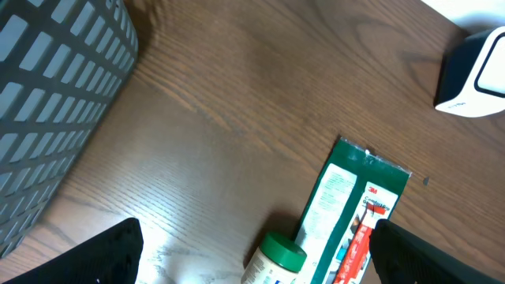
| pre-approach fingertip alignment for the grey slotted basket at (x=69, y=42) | left by 5.3 inches, then up by 2.2 inches |
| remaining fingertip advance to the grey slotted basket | 5.1 inches |
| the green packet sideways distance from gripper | right by 6.8 inches |
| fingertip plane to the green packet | 10.7 inches |
